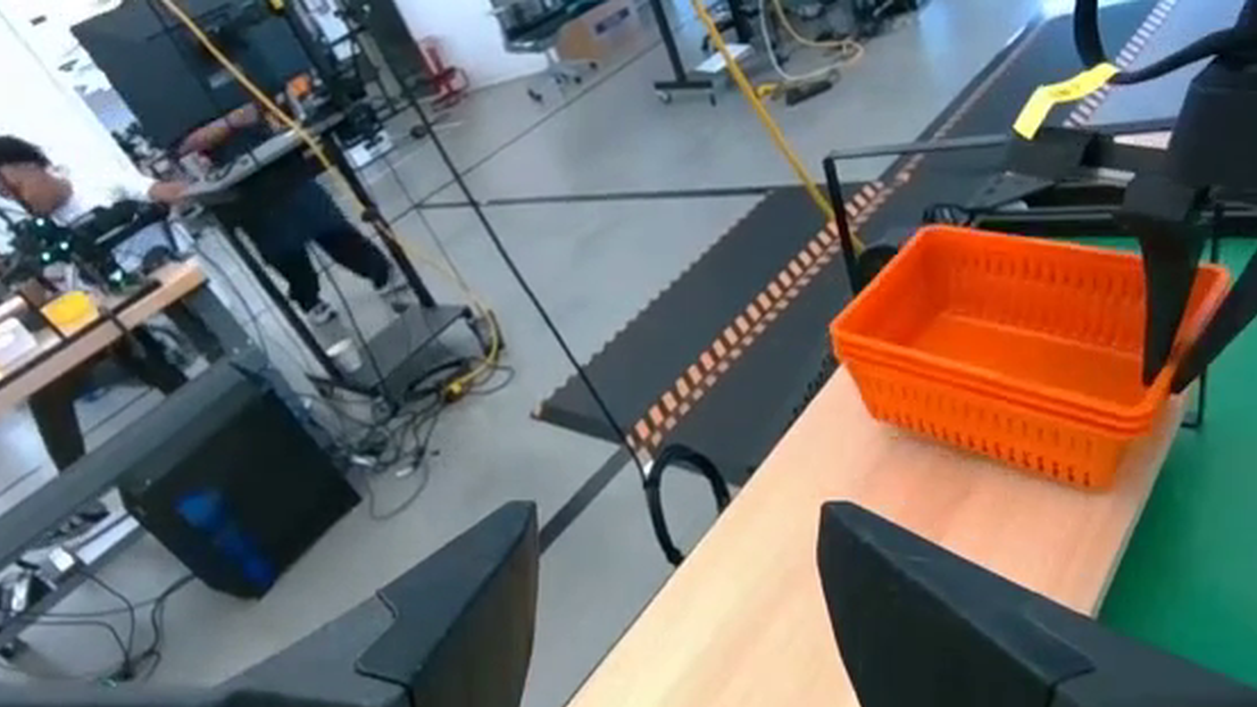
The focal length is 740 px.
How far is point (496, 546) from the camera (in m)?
0.090
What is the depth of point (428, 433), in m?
2.702
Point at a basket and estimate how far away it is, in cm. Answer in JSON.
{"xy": [987, 337], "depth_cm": 44.8}
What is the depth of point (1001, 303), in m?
0.437
